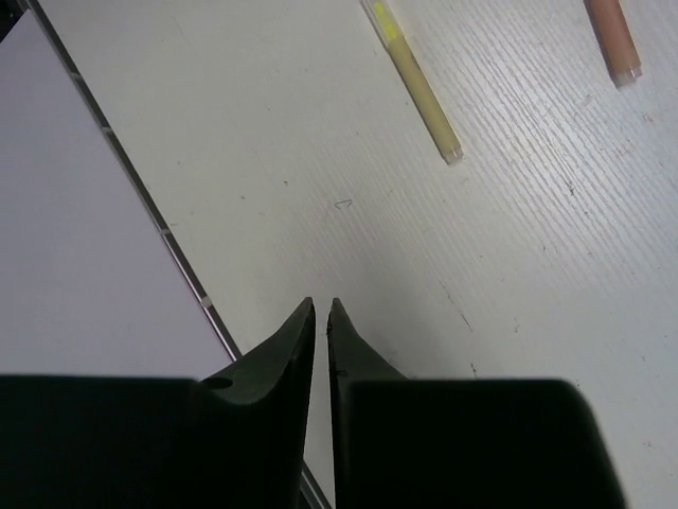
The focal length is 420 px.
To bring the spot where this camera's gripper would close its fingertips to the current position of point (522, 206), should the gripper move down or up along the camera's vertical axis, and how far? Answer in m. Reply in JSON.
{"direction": "up", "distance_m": 0.049}

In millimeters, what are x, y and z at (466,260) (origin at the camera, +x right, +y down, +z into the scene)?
(79, 0, 257)

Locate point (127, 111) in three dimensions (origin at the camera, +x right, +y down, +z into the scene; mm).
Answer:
(-164, -116, 319)

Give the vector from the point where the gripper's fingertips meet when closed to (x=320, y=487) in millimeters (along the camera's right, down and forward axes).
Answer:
(3, 21, -81)

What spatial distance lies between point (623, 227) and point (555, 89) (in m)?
0.086

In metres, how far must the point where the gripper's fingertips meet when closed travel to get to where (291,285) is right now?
0.148

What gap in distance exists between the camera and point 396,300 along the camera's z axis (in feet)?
0.896

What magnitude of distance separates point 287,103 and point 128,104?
0.135 meters

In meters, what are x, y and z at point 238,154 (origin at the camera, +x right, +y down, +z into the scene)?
(-0.072, -0.076, 0.295)

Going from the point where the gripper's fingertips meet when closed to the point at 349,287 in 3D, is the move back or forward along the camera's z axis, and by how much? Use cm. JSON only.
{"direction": "forward", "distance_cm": 13.3}

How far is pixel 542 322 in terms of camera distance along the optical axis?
24.8 cm

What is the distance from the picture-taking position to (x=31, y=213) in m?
0.361

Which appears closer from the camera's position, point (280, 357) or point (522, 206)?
point (280, 357)

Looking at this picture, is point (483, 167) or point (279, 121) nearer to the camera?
point (483, 167)

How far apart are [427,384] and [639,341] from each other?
0.858 feet

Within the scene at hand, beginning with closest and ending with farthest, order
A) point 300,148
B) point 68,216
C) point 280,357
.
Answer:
point 280,357 < point 300,148 < point 68,216

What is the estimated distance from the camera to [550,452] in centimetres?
3.0

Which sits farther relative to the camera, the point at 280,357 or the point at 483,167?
the point at 483,167

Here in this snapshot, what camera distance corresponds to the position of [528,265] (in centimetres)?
24.7

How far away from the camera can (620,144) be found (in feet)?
0.741

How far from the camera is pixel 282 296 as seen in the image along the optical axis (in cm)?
29.8

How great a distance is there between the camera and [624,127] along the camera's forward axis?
22.4cm

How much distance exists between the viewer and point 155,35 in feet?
1.000

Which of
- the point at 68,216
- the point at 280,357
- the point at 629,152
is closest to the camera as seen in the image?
the point at 280,357

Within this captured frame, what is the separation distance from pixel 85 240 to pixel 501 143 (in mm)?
330

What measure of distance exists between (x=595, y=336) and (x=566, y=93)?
140 millimetres

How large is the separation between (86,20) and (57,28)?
3.0 cm
